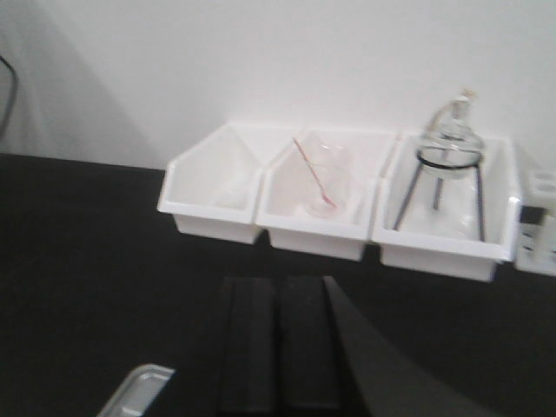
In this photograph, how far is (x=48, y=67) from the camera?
34.65 inches

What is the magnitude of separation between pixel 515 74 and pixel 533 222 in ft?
0.673

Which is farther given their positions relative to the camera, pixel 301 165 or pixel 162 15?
pixel 162 15

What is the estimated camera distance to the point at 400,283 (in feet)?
1.729

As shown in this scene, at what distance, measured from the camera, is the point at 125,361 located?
1.497ft

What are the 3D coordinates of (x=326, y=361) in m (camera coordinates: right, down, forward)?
(0.009, 0.032, 0.084)

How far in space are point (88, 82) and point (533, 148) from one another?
0.800 meters

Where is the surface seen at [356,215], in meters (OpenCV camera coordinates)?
(0.120, 0.033, 0.659)

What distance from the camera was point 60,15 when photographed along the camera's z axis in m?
0.811

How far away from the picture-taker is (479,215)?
1.822 ft

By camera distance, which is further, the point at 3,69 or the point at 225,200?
the point at 3,69

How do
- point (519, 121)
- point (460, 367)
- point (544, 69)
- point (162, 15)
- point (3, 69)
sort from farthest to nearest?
point (3, 69)
point (162, 15)
point (519, 121)
point (544, 69)
point (460, 367)

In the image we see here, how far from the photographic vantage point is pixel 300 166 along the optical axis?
2.160 feet

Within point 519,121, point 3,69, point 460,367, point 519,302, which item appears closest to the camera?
point 460,367

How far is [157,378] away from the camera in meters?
0.425

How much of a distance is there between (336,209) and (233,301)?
1.927 ft

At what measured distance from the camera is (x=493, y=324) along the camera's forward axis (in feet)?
1.510

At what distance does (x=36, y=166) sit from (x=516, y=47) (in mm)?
953

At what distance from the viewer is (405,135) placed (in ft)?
2.200

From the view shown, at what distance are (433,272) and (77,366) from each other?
42.2cm

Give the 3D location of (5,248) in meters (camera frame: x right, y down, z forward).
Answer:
(-0.423, 0.083, 0.671)

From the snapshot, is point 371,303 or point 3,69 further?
point 3,69

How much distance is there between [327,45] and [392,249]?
32.7 centimetres
